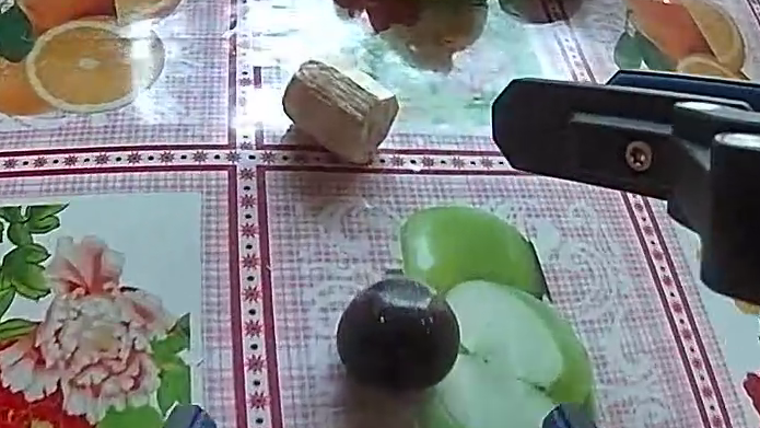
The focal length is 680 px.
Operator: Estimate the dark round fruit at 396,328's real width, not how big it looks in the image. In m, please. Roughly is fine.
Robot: Looks like 0.03 m.
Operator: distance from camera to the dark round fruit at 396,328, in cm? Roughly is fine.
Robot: It's about 15 cm away.
